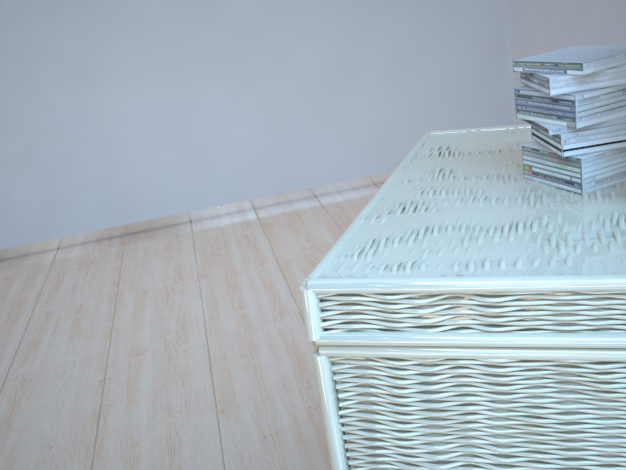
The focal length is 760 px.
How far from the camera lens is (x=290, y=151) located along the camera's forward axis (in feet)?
9.74

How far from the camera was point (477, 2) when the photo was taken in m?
2.93

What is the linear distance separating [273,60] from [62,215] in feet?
3.21

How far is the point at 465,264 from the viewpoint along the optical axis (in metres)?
0.85

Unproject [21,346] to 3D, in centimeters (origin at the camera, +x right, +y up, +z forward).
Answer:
(-79, -30, 210)

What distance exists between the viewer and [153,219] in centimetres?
295

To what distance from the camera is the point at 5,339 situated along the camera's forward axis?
217 cm

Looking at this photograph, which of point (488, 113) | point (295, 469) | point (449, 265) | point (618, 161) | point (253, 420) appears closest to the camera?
point (449, 265)

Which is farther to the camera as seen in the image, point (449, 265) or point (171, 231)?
point (171, 231)

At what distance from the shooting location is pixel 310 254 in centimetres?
242

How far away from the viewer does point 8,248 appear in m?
2.88

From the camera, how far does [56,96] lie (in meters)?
2.75

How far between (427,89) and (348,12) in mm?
439

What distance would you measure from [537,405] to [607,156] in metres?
0.38

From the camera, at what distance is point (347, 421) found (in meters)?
0.93

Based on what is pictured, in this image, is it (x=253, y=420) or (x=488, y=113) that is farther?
(x=488, y=113)

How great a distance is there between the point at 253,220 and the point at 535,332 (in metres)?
2.12

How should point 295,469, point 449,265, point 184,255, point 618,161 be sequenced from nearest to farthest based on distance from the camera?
point 449,265
point 618,161
point 295,469
point 184,255

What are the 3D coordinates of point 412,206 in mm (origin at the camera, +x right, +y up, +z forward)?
(140, 40, 1060)

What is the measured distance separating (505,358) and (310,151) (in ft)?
7.31

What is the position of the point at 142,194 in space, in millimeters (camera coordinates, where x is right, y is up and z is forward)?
(-647, 155, 2911)

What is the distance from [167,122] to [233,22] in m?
0.44
